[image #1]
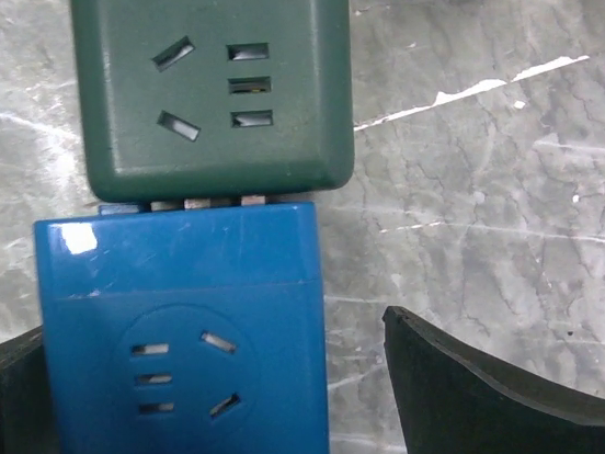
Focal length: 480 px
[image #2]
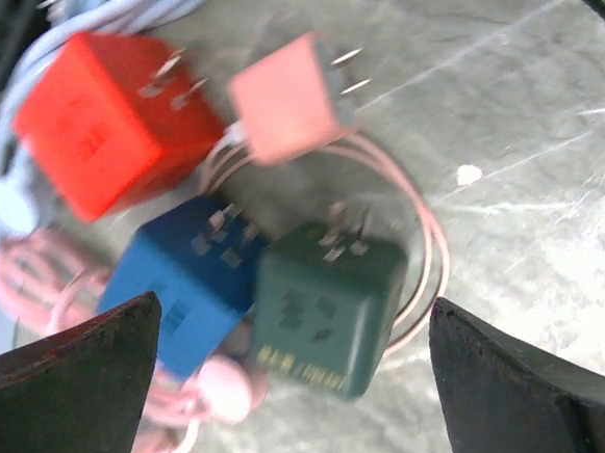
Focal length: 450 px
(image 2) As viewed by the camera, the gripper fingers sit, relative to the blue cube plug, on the right.
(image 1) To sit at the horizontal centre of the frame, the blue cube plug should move right.
